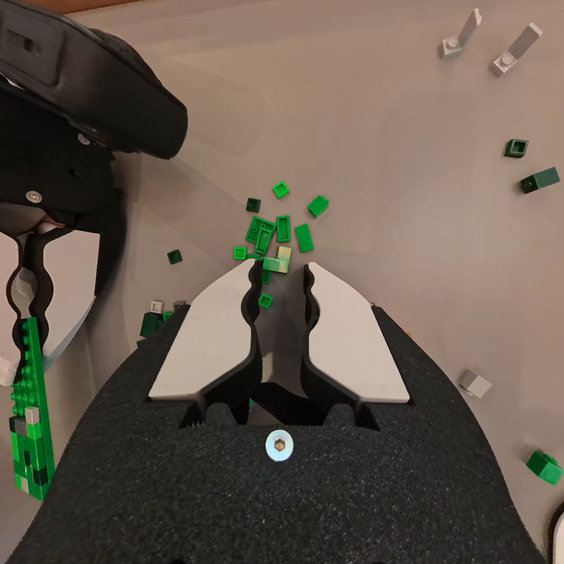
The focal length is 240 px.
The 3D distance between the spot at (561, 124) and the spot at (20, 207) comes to 11.4 inches.
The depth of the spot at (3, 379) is 5.0 inches.
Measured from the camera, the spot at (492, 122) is 5.0 inches away.
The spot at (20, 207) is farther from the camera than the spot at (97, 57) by 2.4 inches.
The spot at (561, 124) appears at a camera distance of 4.8 inches.
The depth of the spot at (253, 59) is 5.8 inches.
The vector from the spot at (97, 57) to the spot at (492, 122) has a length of 7.0 inches.
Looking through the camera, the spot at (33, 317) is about 5.1 inches away.
